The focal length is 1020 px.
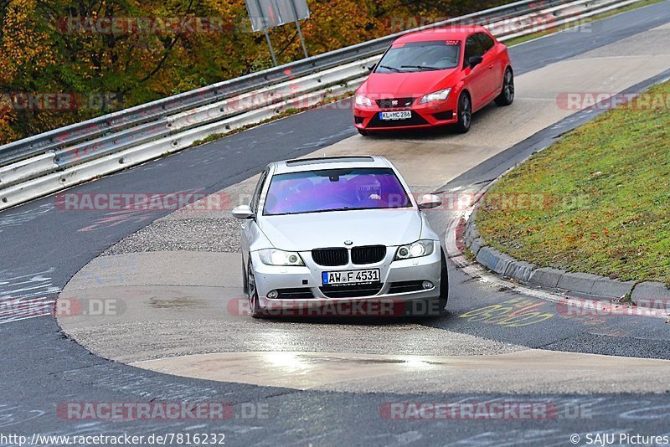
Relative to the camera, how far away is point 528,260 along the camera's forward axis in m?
11.5

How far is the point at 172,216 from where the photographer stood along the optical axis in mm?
16109

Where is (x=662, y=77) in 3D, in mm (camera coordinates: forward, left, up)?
(22328, -7141, 3191)

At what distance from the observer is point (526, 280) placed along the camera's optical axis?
11266 mm

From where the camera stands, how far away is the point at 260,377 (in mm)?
7414

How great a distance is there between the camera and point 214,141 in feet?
71.3

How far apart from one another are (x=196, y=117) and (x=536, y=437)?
1738cm

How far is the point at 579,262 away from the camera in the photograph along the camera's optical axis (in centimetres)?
1099

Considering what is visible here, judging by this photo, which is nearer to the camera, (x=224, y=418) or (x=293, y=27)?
(x=224, y=418)

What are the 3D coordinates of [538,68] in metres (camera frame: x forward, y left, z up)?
(25.80, -5.14, 3.92)

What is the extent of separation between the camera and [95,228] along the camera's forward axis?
1568cm

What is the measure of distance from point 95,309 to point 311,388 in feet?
14.8

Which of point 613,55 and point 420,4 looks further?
point 420,4

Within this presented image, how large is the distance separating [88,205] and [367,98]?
18.9ft

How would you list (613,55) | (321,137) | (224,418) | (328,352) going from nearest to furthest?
(224,418) → (328,352) → (321,137) → (613,55)

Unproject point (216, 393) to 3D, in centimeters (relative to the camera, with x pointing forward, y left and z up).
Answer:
(709, 82, -118)

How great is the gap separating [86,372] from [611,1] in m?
30.3

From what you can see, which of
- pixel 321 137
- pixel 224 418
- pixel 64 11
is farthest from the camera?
pixel 64 11

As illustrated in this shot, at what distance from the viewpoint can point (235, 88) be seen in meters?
23.4

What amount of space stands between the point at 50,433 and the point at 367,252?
3875 millimetres

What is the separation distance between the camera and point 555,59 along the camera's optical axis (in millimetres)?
26641

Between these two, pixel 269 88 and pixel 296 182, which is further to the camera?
pixel 269 88

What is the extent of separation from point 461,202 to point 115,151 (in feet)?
25.4
